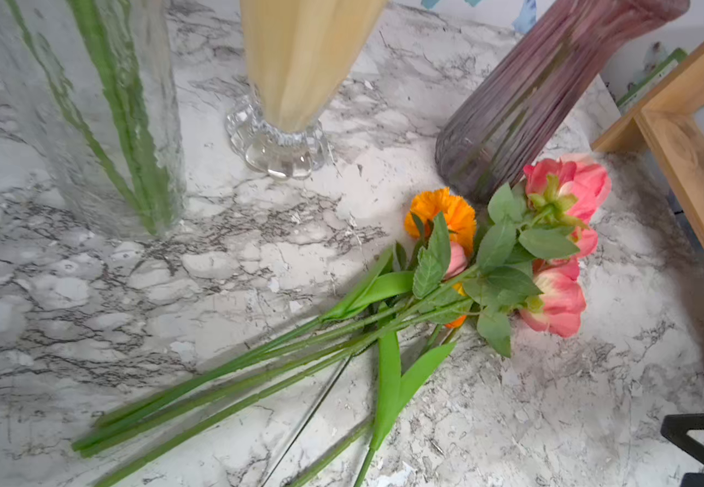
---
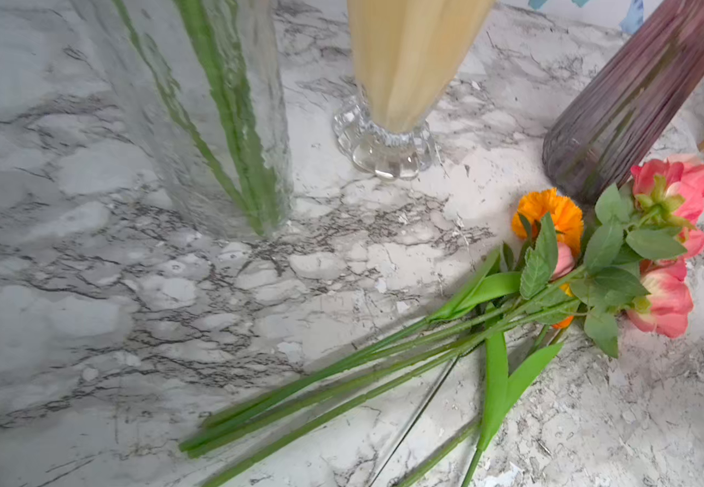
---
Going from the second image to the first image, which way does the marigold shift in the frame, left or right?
left
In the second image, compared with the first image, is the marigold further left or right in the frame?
right
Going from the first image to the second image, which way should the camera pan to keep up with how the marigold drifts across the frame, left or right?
right
